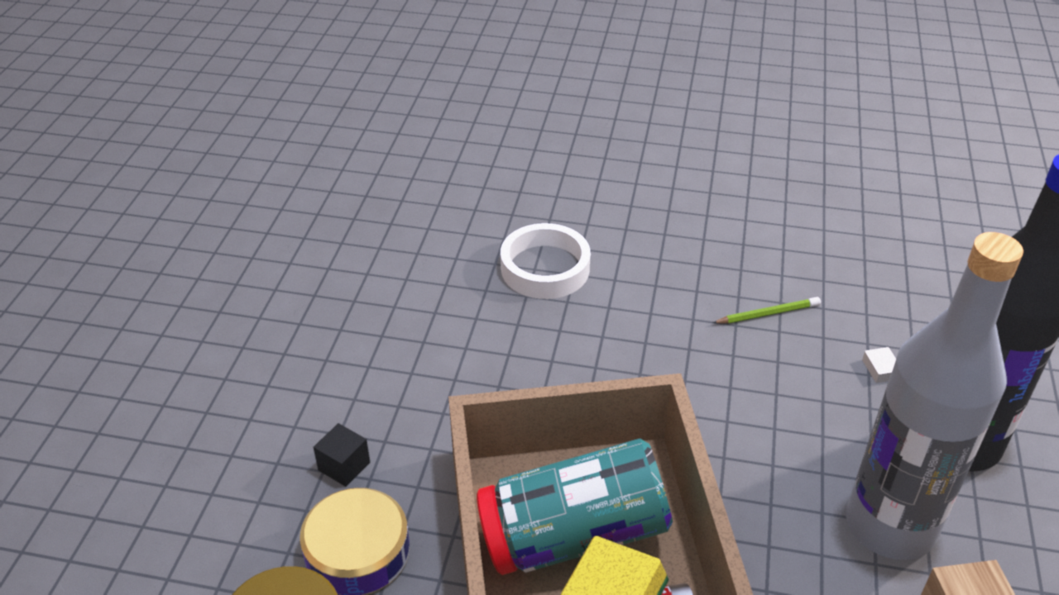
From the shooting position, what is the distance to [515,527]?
81.3 centimetres

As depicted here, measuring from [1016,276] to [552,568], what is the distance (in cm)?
42.4

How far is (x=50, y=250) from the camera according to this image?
115.9 centimetres

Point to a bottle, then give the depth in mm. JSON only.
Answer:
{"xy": [935, 411], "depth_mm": 758}

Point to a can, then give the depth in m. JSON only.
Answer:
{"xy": [356, 540], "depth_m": 0.847}

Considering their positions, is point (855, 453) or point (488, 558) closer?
point (488, 558)

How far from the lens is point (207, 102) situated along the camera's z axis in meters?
1.373

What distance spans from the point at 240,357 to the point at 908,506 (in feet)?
2.029

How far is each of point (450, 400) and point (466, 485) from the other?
0.295ft

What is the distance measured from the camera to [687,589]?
803mm

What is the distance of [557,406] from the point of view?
915mm

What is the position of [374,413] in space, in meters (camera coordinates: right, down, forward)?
(-0.143, 0.107, 0.990)

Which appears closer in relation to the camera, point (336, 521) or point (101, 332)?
point (336, 521)

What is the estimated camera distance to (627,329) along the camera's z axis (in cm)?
107.1

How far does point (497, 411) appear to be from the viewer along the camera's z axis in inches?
35.81

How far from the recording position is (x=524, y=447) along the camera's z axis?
0.947m

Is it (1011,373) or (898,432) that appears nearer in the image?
(898,432)

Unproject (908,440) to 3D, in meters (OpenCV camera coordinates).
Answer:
(0.278, 0.105, 0.789)

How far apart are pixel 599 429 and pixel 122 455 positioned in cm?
42.2
